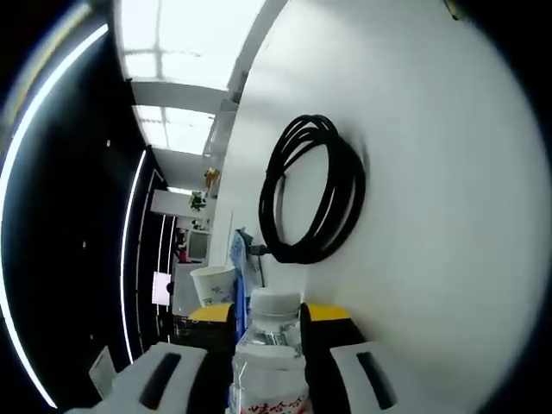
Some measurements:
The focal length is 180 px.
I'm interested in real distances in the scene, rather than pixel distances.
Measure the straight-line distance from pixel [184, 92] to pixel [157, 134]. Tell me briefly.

From pixel [184, 92] to pixel [157, 134] it is 1.86 meters.

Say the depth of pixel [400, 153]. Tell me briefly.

The z-distance from the camera to pixel [400, 153] is 0.07 meters.

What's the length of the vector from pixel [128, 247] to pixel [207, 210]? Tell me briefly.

From pixel [128, 247] to pixel [207, 210] it is 2.76 meters.

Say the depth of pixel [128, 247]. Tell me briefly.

Pixel [128, 247] appears at a camera distance of 3.65 meters.

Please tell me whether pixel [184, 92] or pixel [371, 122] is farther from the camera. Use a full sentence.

Of pixel [184, 92] and pixel [371, 122], the one with the larger depth is pixel [184, 92].

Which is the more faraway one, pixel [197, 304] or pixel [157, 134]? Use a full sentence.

Out of pixel [197, 304] and pixel [157, 134], the one further from the camera is pixel [157, 134].

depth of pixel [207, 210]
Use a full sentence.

From the viewpoint of this photo, pixel [207, 210] is 3.27 meters away.

